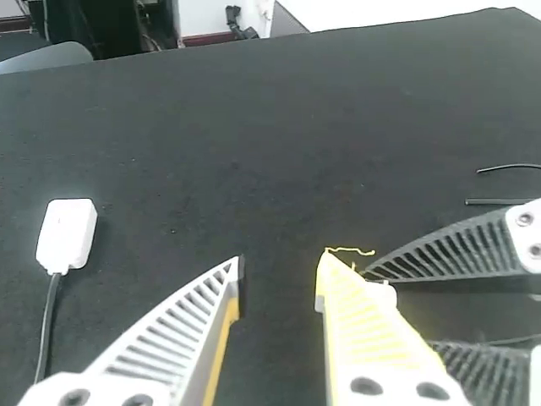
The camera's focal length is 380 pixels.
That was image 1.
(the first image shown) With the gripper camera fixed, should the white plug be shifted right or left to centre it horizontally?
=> right
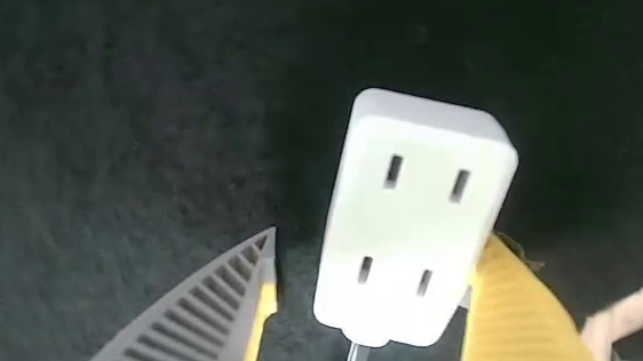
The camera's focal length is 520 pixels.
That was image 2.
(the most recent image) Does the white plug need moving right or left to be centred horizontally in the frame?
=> left
